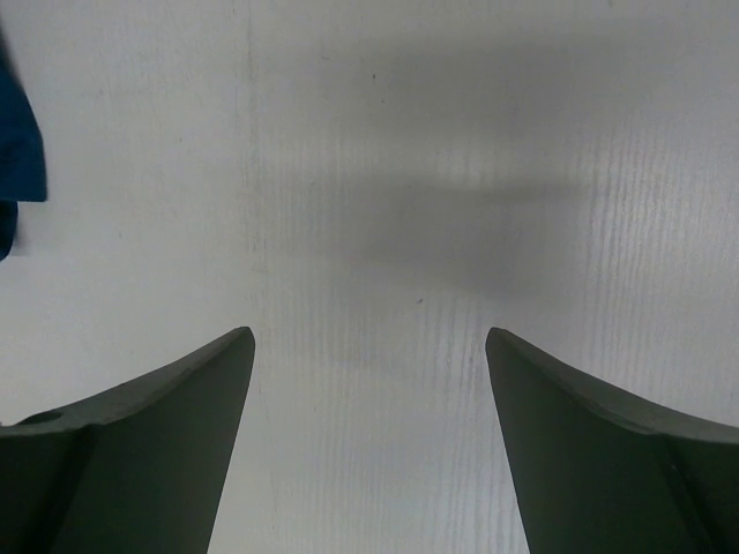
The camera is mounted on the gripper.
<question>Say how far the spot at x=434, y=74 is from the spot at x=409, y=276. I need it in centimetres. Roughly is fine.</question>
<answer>approx 9 cm</answer>
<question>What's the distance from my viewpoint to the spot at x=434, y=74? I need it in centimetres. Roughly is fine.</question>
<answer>18 cm, roughly.</answer>
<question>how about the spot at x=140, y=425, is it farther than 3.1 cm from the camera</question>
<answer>yes</answer>
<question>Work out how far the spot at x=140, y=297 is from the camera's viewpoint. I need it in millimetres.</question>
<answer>It's about 260 mm away.</answer>
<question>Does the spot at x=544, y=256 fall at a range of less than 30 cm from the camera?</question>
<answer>yes</answer>
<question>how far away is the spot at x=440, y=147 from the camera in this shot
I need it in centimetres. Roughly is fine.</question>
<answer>I'd say 19 cm.</answer>
